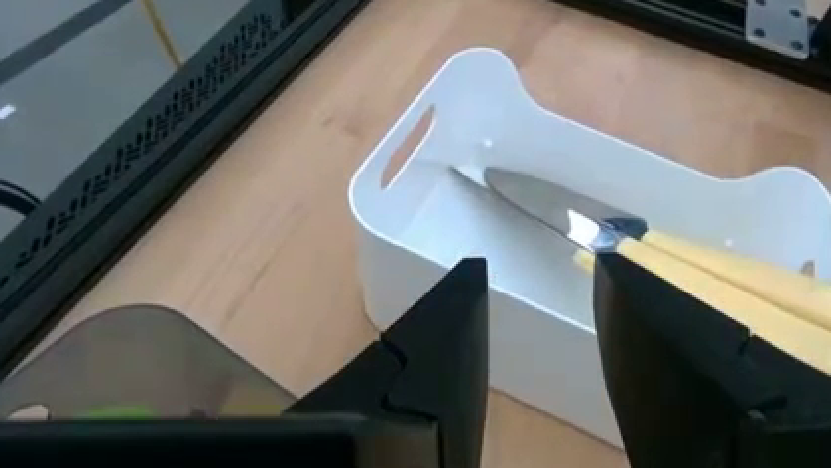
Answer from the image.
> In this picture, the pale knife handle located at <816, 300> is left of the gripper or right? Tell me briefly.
Confirmed: right.
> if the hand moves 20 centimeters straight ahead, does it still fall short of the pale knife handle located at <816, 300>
No
